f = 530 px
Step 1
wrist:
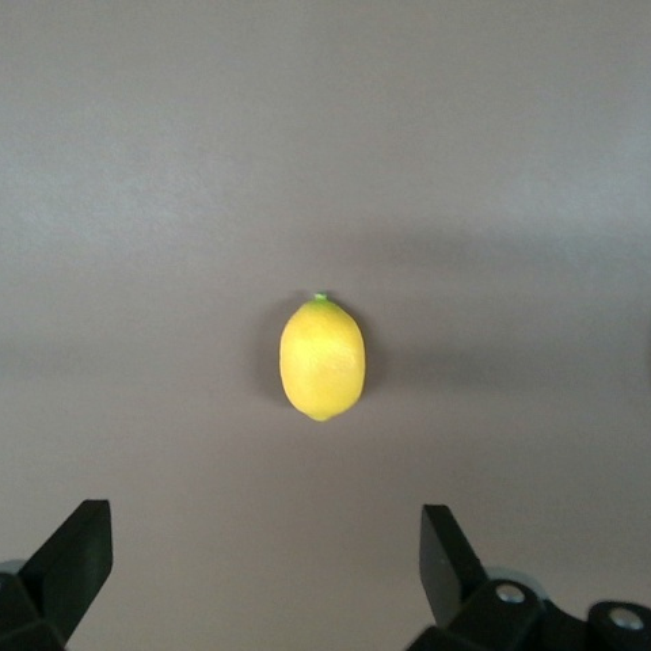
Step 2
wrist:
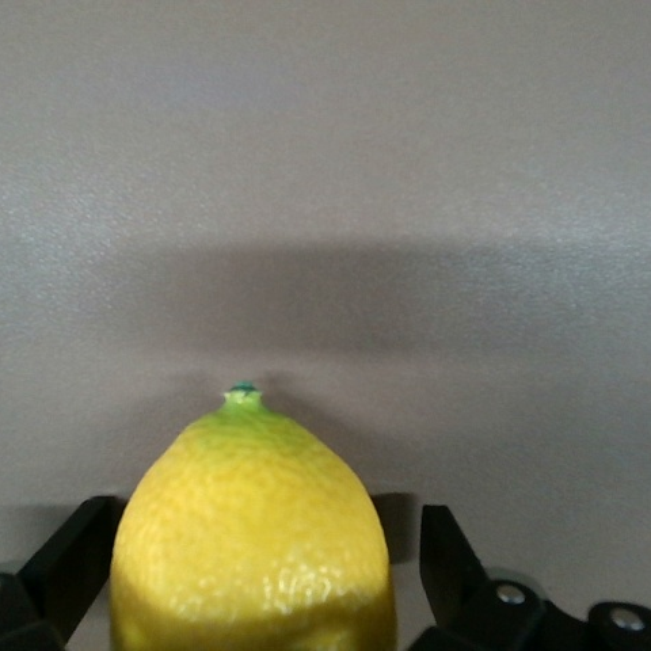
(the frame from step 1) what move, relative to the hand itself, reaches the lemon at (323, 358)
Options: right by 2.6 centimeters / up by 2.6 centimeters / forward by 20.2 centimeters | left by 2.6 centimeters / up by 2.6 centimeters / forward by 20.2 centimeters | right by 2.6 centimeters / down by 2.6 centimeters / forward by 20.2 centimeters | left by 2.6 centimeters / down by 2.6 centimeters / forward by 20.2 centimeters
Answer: right by 2.6 centimeters / up by 2.6 centimeters / forward by 20.2 centimeters
